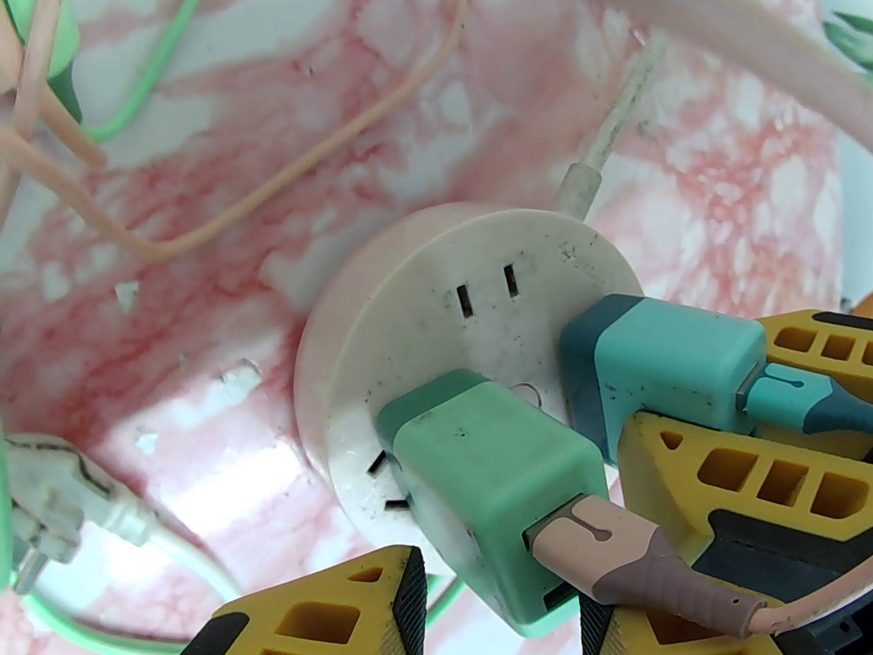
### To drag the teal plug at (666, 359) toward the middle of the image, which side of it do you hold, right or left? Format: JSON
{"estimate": "left"}

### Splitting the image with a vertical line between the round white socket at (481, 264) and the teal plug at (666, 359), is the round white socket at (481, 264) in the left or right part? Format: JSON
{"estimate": "left"}

